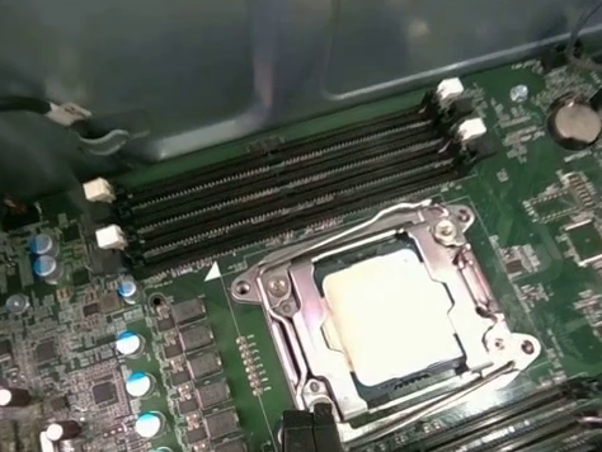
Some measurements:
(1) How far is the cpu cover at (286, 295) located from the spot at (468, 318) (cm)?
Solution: 6.8 cm
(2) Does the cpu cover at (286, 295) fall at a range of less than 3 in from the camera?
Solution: no
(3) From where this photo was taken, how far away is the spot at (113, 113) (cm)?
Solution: 17.8 cm
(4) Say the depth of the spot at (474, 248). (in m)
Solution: 0.205 m
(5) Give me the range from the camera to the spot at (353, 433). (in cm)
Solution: 17.5 cm
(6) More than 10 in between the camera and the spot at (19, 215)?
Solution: no
